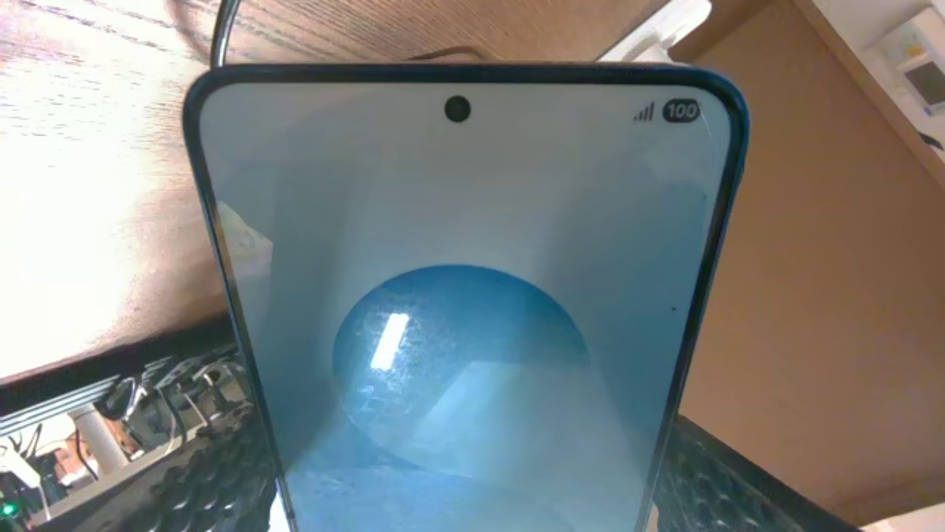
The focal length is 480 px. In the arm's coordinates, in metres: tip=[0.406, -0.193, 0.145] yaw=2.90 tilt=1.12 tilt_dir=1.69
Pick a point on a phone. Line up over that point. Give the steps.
Phone: at (467, 212)
Spot straight below the gripper: (468, 436)
Offset right in the image ≈ 0.023 m
Offset up in the image ≈ 0.029 m
Image right, in the arm's axes = (cos(yaw), sin(yaw)) = (cos(2.90), sin(2.90)) = (-0.971, 0.239)
Image up, in the arm's axes = (-sin(yaw), cos(yaw)) = (-0.239, -0.971)
Move = offset right × image right + offset up × image up = 0.023 × (-0.971, 0.239) + 0.029 × (-0.239, -0.971) = (-0.029, -0.023) m
Target = tip + move = (0.406, -0.193) + (-0.029, -0.023) = (0.377, -0.216) m
Length of the move = √((-0.029)² + (-0.023)²) = 0.037 m
Lined up before moving (within 0.02 m)? 0.037 ≥ 0.02, so no
